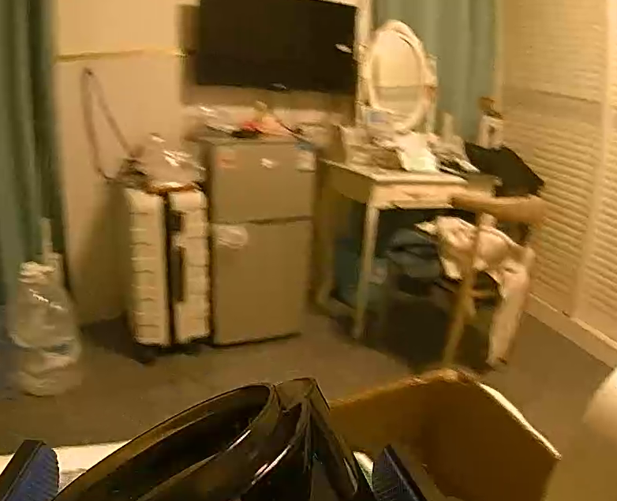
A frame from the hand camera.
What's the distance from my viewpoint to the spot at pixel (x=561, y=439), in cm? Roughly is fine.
Approx. 150 centimetres

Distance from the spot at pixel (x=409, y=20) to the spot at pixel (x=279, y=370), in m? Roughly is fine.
Approx. 1.73 metres

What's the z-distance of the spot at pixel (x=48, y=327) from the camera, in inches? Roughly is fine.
Approx. 55 inches

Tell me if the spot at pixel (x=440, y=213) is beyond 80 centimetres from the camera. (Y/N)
Y

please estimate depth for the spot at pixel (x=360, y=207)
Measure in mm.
Approx. 2024 millimetres

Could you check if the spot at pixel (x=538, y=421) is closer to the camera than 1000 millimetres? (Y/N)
N

